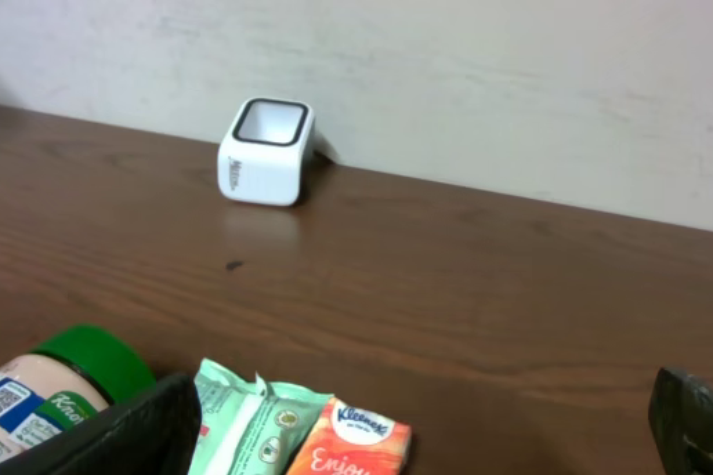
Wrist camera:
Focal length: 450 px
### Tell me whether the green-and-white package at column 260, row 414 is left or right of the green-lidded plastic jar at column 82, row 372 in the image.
Right.

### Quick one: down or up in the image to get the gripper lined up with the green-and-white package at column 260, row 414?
Down.

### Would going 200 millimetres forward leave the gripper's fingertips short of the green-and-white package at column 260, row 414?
No.

